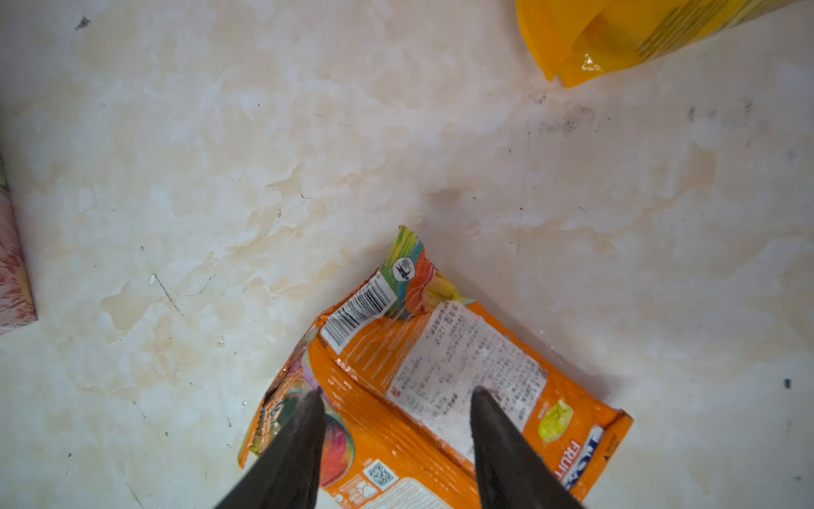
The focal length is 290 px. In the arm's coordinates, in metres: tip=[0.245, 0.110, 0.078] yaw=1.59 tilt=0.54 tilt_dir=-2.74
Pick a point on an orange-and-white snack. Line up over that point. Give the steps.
Orange-and-white snack: pixel (440, 352)
Going straight down, the gripper lands at: (406, 368)
Offset right in the picture ≈ 0.013 m
Offset up in the picture ≈ 0.005 m
Picture right, in the arm's axes = (cos(yaw), sin(yaw)) = (cos(1.59), sin(1.59)) = (-0.019, 1.000)
Picture up, in the arm's axes = (-sin(yaw), cos(yaw)) = (-1.000, -0.019)
Move = offset right × picture right + offset up × picture up = 0.013 × (-0.019, 1.000) + 0.005 × (-1.000, -0.019) = (-0.005, 0.013) m
Target = tip + move = (0.245, 0.110) + (-0.005, 0.013) = (0.240, 0.123) m
Distance to move = √((-0.005)² + 0.013²) = 0.014 m
Lined up before moving (within 0.02 m)? 0.014 < 0.02, so yes
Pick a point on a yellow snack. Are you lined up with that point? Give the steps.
Yellow snack: pixel (617, 39)
Going straight down, the gripper lands at: (406, 368)
Offset right in the picture ≈ 0.087 m
Offset up in the picture ≈ 0.129 m
Picture right, in the arm's axes = (cos(yaw), sin(yaw)) = (cos(1.59), sin(1.59)) = (-0.019, 1.000)
Picture up, in the arm's axes = (-sin(yaw), cos(yaw)) = (-1.000, -0.019)
Move = offset right × picture right + offset up × picture up = 0.087 × (-0.019, 1.000) + 0.129 × (-1.000, -0.019) = (-0.131, 0.085) m
Target = tip + move = (0.245, 0.110) + (-0.131, 0.085) = (0.114, 0.195) m
Distance to move = √((-0.131)² + 0.085²) = 0.156 m
Lined up (within 0.02 m)? 0.156 ≥ 0.02, so no
